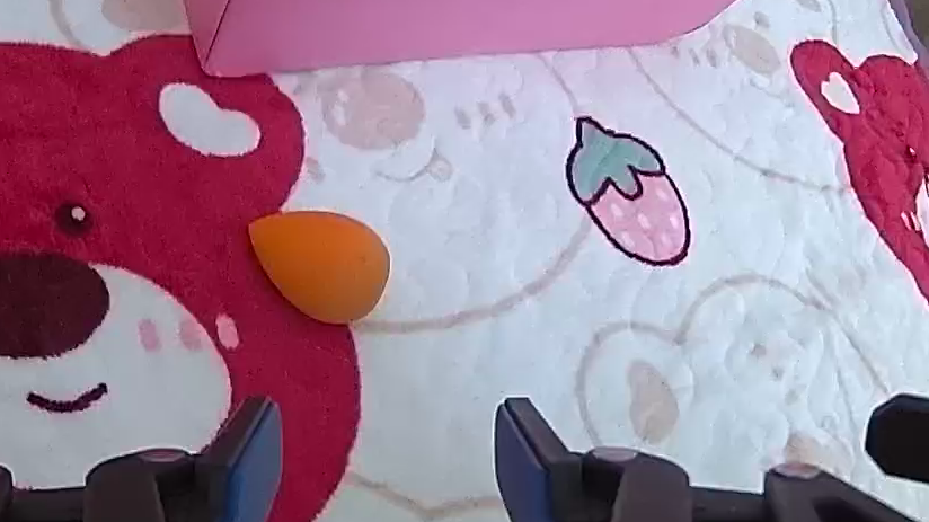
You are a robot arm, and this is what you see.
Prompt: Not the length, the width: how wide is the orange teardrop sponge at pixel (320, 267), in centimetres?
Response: Approximately 4.8 centimetres.

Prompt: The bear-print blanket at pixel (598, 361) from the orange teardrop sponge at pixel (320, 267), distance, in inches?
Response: About 5.3 inches, straight-line.

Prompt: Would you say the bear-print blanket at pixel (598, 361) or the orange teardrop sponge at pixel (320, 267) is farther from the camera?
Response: My answer is the bear-print blanket.

